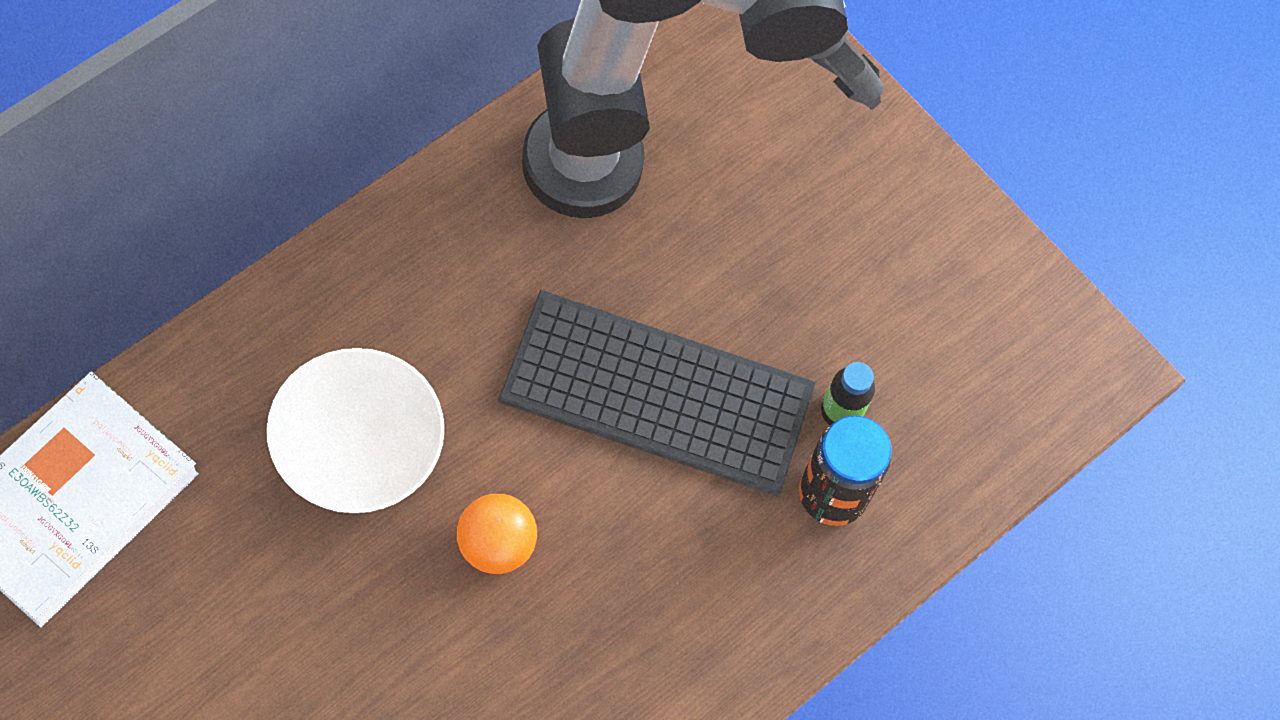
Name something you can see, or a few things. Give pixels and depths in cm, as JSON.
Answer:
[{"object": "bottle", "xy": [848, 393], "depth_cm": 215.6}, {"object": "book", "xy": [80, 494], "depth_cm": 209.1}]

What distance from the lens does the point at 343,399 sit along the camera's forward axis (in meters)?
2.176

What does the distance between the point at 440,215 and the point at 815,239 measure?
399 millimetres

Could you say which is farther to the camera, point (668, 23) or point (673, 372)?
point (668, 23)

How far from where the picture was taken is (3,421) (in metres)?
2.497

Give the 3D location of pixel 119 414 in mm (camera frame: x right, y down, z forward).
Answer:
(-512, 54, 2127)

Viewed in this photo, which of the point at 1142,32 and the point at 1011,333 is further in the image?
the point at 1142,32

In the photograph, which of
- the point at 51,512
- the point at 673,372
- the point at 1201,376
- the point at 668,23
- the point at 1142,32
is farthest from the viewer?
the point at 1142,32

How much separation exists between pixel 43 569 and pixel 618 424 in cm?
57.7

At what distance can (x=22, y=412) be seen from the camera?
251.3cm

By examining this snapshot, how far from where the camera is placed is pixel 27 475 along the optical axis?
2.094 meters

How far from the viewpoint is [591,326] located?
2.228 metres

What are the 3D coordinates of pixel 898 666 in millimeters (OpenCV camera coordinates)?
(362, 429, 3028)

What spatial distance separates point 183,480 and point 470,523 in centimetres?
29.1

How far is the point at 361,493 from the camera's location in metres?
2.141

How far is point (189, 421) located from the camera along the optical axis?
7.096 feet

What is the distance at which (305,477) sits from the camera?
2131mm

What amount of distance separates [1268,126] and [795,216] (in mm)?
1407
